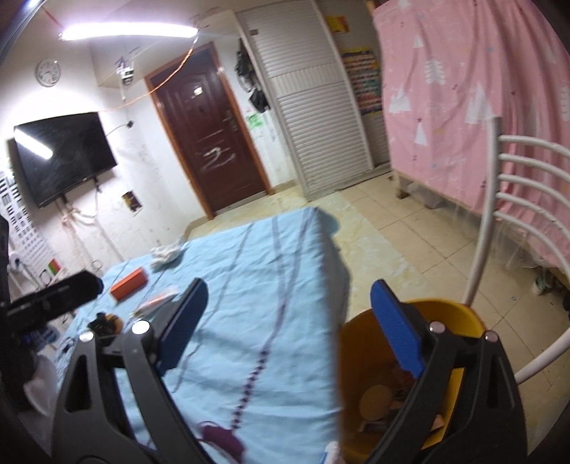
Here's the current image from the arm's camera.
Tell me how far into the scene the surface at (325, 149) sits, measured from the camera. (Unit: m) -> The camera is separated from the surface at (325, 149) by 1.97 m.
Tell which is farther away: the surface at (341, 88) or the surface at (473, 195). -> Between the surface at (341, 88) and the surface at (473, 195), the one lying at greater depth is the surface at (341, 88).
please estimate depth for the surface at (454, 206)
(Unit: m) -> The depth of the surface at (454, 206) is 1.12 m.
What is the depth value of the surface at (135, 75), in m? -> From the lens, the surface at (135, 75) is about 1.58 m away.
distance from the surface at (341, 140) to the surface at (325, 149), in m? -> The 3D distance between the surface at (341, 140) and the surface at (325, 149) comes to 0.19 m.
